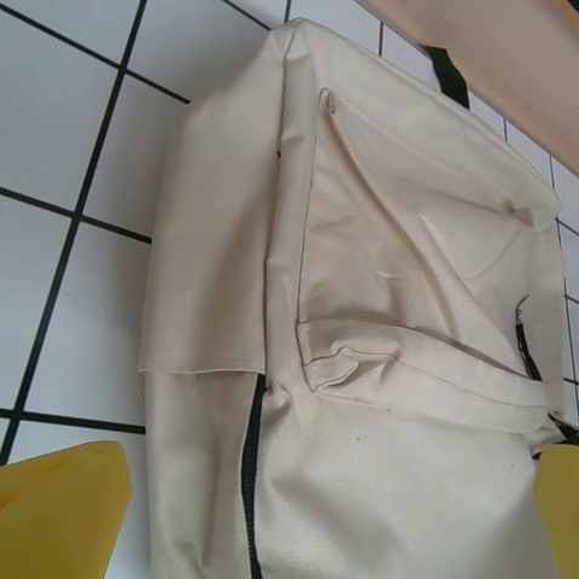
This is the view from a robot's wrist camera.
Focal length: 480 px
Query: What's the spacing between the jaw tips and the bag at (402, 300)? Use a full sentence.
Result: The gap from the gripper tips to the bag at (402, 300) is around 18.8 cm.
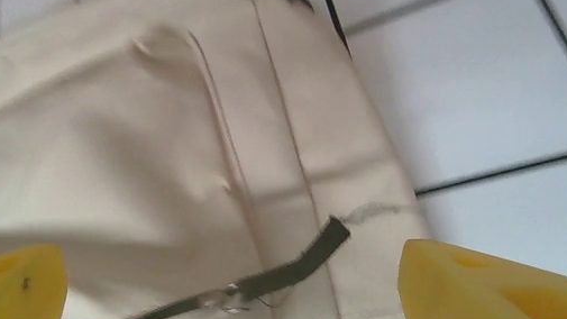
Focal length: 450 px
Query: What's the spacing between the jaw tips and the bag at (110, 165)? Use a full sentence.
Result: The gap from the gripper tips to the bag at (110, 165) is around 13.9 cm.
